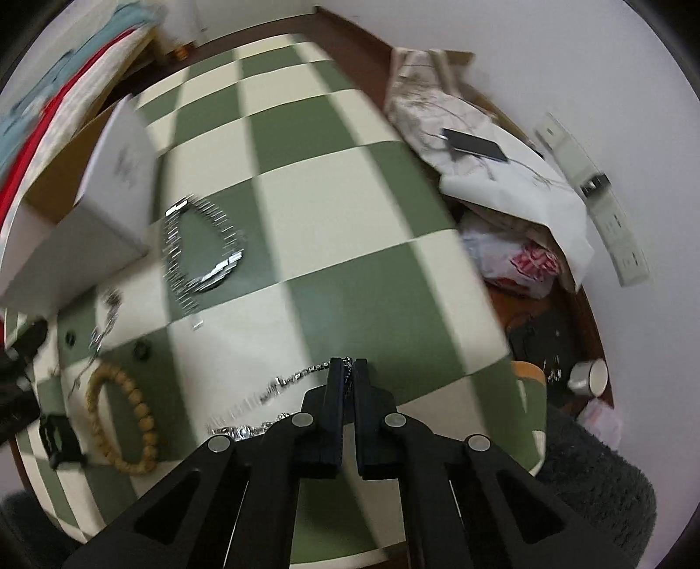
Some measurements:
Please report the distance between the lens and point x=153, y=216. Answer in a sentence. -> That's 0.157 m.
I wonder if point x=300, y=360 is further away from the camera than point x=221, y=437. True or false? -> True
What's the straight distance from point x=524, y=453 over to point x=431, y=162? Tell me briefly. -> Estimated: 0.568 m.
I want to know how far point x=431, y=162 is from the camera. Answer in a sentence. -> Point x=431, y=162 sits about 0.520 m away.
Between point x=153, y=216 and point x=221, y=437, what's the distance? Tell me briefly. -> About 0.177 m.
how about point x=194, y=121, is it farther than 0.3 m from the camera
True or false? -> False
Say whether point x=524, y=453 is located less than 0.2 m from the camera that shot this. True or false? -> True
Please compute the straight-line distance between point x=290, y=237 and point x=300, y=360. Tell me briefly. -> Approximately 0.069 m.
